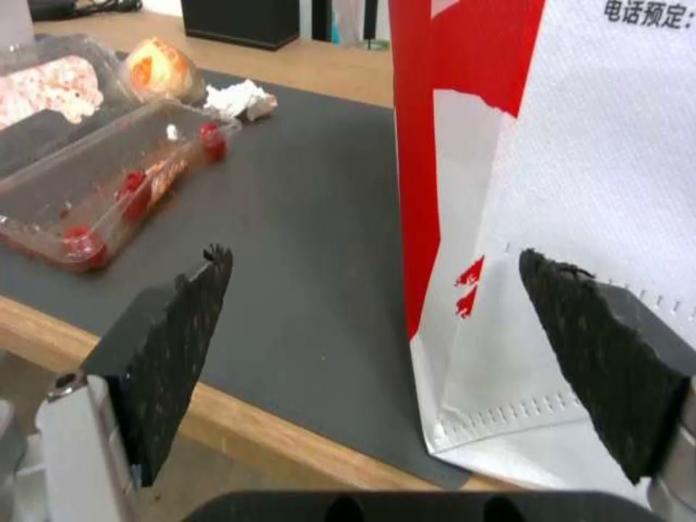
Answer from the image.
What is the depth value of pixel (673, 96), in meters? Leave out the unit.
0.104
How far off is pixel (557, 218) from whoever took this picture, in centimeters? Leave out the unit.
12.6
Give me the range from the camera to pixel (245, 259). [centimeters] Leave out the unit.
28.2
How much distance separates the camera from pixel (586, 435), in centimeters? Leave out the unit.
14.8
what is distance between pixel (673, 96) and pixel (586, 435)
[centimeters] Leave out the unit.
10.1
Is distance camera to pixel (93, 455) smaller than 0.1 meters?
Yes
